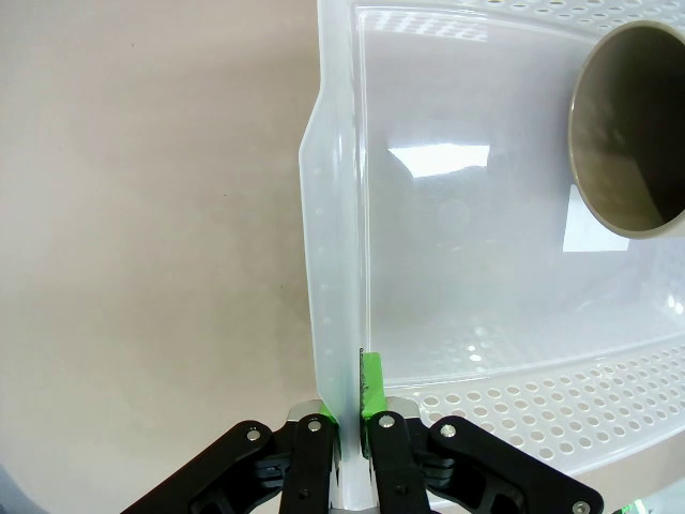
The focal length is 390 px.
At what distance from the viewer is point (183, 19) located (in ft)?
0.472

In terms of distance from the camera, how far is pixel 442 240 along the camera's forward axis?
0.183 meters

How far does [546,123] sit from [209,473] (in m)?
0.197

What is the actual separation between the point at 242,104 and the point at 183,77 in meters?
0.032

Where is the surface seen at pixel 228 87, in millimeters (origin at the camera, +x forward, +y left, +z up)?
(157, 51, 78)

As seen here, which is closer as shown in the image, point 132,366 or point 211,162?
point 211,162

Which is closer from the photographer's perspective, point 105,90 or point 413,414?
point 413,414

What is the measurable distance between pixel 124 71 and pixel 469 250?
7.57 inches

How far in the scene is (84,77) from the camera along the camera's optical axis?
0.497 ft

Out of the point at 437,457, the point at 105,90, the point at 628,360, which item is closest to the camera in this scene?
the point at 437,457

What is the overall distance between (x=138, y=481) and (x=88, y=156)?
0.847ft

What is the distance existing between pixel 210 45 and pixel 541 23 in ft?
0.511

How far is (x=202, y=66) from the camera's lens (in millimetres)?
153

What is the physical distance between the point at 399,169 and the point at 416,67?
48mm

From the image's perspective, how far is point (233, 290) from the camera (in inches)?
7.58

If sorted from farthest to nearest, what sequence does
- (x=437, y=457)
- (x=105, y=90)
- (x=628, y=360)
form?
(x=628, y=360) > (x=105, y=90) > (x=437, y=457)

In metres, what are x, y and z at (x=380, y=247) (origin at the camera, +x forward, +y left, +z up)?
(0.184, -0.018, 0.007)

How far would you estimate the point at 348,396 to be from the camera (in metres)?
0.105

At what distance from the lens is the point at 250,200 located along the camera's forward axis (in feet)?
0.576

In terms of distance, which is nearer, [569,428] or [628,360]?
[569,428]

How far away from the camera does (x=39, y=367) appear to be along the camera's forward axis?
0.219 meters

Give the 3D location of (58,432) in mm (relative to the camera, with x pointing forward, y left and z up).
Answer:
(244, 241, -144)

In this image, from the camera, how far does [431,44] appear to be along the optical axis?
6.04 inches
